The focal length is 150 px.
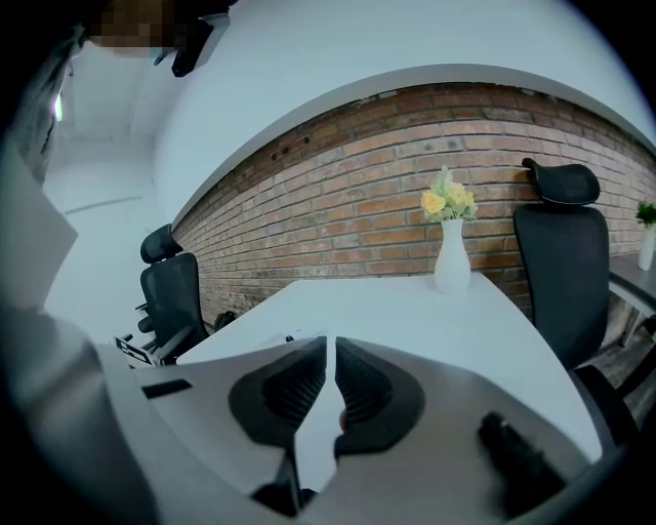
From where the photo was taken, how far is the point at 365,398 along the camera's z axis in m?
0.070

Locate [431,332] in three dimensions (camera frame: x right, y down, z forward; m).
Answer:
(0.208, 0.146, 0.273)

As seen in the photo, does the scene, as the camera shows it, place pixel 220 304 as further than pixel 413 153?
Yes

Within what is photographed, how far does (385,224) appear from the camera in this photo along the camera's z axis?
0.549 meters

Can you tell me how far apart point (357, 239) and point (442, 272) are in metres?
0.331

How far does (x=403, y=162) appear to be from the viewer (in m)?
0.461

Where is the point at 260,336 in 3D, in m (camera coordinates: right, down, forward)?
(-0.189, 0.203, 0.377)

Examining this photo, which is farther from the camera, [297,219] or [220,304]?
[220,304]

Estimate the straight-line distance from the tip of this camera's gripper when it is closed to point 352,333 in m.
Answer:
0.261

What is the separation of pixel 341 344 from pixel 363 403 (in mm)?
40

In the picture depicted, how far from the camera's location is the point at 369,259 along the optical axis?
0.613 m

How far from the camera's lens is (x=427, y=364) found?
0.216 feet

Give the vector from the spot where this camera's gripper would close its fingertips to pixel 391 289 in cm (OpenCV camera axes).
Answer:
(21.0, 4.0, 39.2)

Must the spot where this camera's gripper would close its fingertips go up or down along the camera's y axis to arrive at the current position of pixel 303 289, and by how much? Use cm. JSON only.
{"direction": "down", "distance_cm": 6.6}

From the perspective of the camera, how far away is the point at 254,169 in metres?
0.729

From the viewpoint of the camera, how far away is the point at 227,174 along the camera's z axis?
0.833m

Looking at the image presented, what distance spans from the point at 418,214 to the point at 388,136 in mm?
304

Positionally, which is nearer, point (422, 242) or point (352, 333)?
point (352, 333)

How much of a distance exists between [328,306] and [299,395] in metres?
0.413

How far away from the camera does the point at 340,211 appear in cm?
60.7

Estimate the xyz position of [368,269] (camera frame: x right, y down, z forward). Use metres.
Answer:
(0.156, 0.030, 0.626)

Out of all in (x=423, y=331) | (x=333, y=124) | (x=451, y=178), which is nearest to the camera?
(x=423, y=331)

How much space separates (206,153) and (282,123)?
60.4cm

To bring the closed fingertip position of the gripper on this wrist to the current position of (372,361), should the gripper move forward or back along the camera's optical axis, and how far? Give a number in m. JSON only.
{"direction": "back", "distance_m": 0.032}

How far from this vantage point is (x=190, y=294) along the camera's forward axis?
630 mm

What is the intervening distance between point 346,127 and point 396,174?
27.4 centimetres

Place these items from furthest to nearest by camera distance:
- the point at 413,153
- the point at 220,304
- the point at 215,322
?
the point at 220,304 > the point at 215,322 > the point at 413,153
